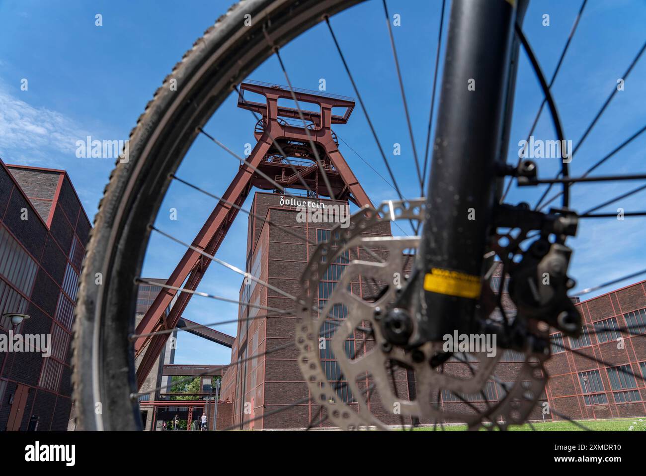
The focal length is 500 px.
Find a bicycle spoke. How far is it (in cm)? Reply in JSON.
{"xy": [363, 109], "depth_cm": 42.3}
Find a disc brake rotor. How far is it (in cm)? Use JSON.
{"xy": [380, 354], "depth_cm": 38.2}
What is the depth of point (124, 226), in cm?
40.0
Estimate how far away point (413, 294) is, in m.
0.383
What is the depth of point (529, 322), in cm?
37.7
